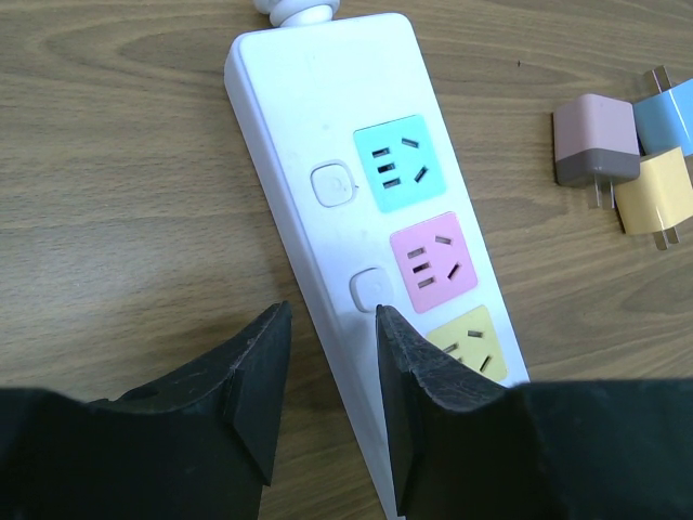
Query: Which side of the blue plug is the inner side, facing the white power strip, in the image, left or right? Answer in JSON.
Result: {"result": "left"}
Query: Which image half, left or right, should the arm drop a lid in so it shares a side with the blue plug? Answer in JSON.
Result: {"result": "right"}
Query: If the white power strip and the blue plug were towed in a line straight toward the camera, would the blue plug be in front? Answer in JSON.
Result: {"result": "no"}
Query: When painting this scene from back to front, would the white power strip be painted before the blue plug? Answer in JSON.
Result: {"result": "no"}
